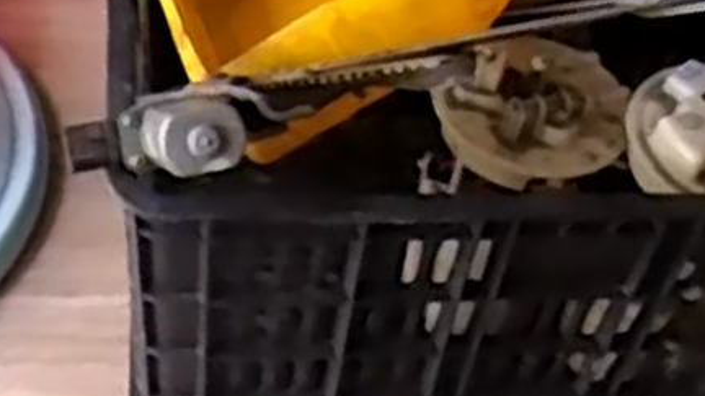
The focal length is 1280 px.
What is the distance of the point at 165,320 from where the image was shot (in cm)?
71.7

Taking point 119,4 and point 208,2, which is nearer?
point 119,4

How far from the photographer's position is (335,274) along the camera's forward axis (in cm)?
69.1

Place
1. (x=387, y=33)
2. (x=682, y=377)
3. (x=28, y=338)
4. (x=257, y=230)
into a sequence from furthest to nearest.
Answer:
1. (x=28, y=338)
2. (x=682, y=377)
3. (x=387, y=33)
4. (x=257, y=230)

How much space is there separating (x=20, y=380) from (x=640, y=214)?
0.450 m

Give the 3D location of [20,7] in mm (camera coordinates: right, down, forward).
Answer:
(-301, -173, 1141)

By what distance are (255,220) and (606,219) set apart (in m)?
0.181

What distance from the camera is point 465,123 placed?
2.504 ft

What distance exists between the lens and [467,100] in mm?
770

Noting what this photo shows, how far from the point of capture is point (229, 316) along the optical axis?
2.361ft

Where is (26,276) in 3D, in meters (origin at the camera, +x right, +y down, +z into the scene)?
(-0.240, 0.058, 0.936)

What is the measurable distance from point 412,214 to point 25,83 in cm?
48.6

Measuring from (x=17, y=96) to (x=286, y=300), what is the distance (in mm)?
400

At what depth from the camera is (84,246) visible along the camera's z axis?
3.116 feet

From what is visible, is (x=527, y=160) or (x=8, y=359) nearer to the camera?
(x=527, y=160)

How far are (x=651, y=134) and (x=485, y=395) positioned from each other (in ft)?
0.748

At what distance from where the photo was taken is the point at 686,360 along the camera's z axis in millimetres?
796

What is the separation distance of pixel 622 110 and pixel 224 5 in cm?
29.2

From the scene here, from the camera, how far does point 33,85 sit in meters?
1.033

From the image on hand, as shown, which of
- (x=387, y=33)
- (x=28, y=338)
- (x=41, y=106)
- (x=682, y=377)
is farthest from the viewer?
(x=41, y=106)

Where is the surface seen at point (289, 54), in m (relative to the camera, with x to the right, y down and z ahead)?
(-0.037, -0.084, 0.744)

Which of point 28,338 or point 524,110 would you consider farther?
point 28,338

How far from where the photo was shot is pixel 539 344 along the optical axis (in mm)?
768
